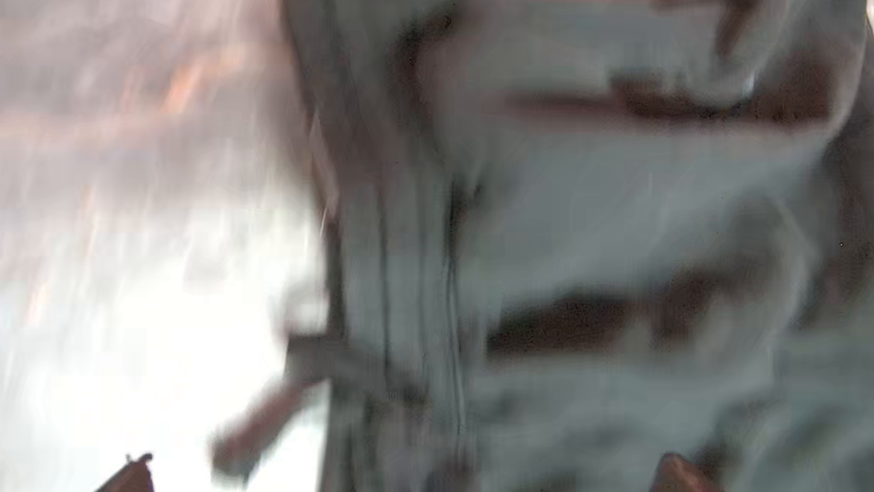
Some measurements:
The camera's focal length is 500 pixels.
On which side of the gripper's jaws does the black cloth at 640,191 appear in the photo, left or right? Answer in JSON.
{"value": "right"}
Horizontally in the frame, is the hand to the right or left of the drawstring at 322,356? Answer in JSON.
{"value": "right"}
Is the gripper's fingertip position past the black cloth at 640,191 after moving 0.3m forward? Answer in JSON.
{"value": true}
